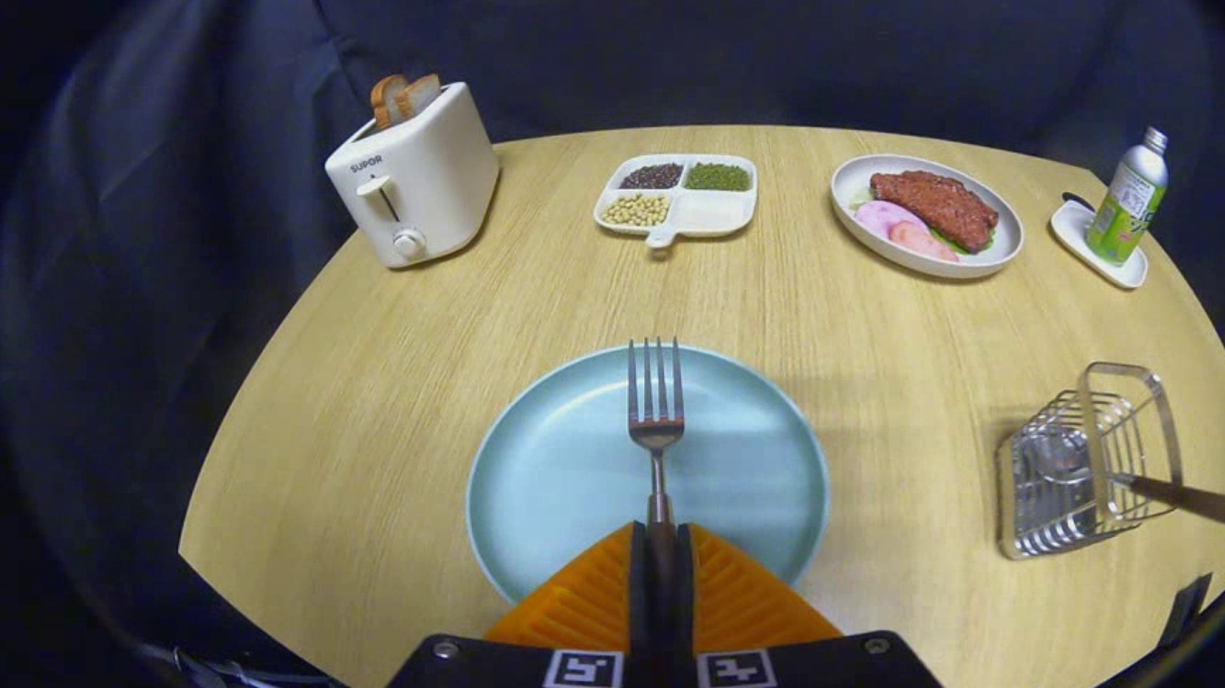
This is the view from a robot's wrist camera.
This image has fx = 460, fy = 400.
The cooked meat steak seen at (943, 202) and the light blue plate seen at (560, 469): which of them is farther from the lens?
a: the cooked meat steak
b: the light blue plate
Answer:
a: the cooked meat steak
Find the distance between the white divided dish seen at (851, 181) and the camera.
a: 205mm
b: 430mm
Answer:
b: 430mm
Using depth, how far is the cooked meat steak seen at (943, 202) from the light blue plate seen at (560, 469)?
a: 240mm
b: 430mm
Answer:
b: 430mm
